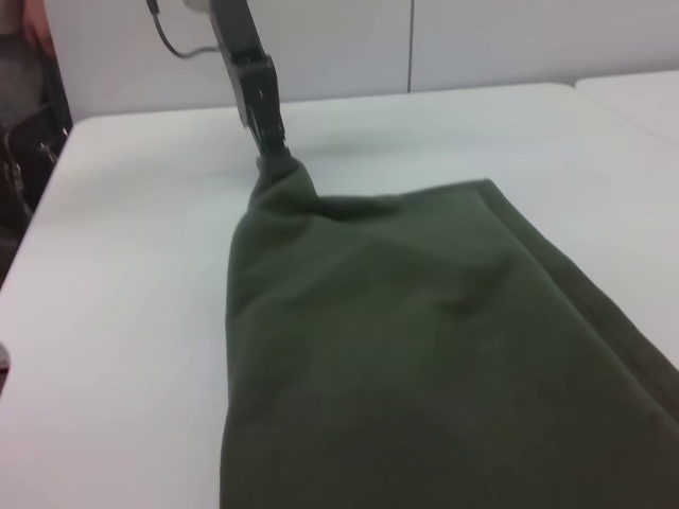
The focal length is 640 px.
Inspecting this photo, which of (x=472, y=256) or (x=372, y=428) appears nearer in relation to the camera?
(x=372, y=428)

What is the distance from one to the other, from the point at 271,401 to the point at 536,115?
528 millimetres

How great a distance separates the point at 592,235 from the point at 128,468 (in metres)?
0.37

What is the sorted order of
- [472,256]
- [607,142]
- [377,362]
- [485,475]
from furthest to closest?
[607,142]
[472,256]
[377,362]
[485,475]

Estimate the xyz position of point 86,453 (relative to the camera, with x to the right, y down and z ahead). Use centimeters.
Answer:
(-13.0, 9.9, 32.4)

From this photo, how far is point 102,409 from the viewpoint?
0.35 metres

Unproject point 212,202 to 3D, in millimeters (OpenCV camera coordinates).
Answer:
(-117, -47, 564)

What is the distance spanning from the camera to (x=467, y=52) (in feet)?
2.69

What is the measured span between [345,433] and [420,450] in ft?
0.13

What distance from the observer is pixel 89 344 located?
1.309ft

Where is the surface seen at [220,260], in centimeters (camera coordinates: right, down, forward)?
(-9.4, 0.4, 48.1)

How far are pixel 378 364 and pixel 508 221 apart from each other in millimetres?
199

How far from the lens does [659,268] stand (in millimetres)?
457

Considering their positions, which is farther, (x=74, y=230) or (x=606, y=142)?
(x=606, y=142)

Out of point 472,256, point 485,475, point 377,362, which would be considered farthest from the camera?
point 472,256

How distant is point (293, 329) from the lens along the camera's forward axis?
0.40 meters

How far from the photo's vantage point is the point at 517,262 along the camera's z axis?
0.46 m

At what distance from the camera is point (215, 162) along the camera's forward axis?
637 millimetres

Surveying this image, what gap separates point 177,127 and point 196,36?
0.11 metres

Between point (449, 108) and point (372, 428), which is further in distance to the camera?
point (449, 108)

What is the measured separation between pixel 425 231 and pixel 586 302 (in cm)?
13.3

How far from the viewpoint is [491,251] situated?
475 millimetres

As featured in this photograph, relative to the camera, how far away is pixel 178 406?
1.152 ft
